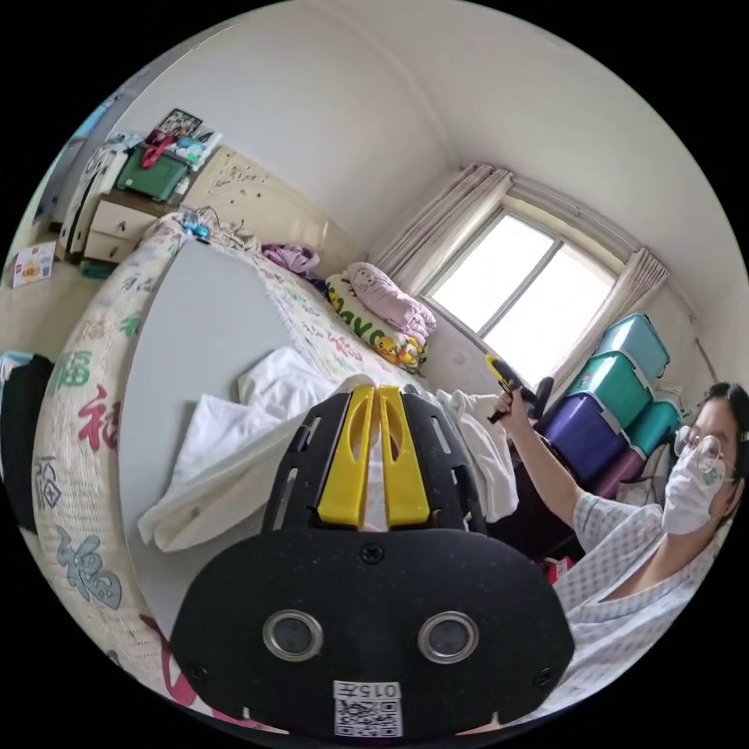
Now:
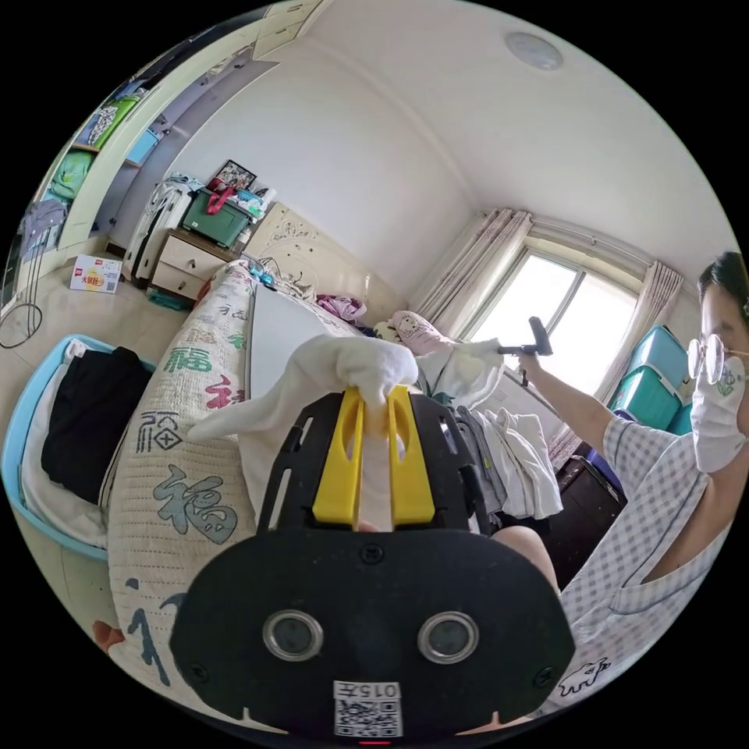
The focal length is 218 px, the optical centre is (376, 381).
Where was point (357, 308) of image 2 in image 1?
[309, 258]
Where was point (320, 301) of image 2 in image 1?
[265, 252]
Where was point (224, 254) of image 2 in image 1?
[157, 209]
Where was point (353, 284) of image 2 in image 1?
[306, 232]
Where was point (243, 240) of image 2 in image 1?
[180, 191]
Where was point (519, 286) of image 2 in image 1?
[489, 246]
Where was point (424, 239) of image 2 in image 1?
[390, 186]
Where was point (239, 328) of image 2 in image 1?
[140, 305]
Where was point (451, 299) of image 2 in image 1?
[414, 252]
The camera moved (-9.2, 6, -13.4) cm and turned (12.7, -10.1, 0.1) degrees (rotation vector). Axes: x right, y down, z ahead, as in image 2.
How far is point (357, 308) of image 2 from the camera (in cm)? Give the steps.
Same point in image 1: (309, 258)
Lens distortion: too large to triangulate
Depth ~ 216.0 cm
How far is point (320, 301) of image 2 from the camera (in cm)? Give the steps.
Same point in image 1: (265, 252)
Lens distortion: too large to triangulate
Depth ~ 196.6 cm
